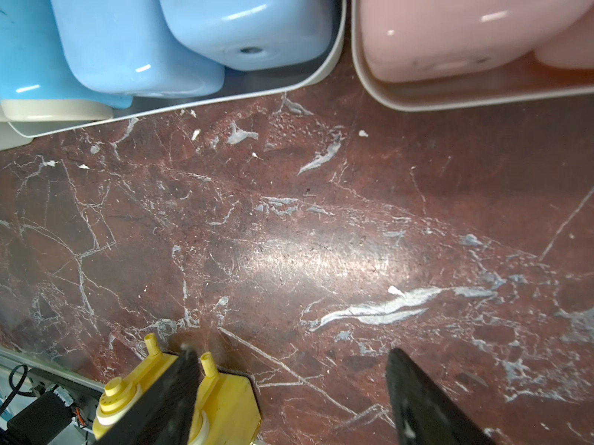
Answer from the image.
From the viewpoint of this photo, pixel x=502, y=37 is 64 millimetres away.
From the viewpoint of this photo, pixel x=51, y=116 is 125 millimetres away.
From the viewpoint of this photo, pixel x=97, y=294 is 303 millimetres away.
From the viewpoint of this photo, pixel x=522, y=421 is 175 millimetres away.
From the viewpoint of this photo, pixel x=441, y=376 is 184 millimetres away.
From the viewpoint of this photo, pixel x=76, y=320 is 341 millimetres away.
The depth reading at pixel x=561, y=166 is 127 millimetres.
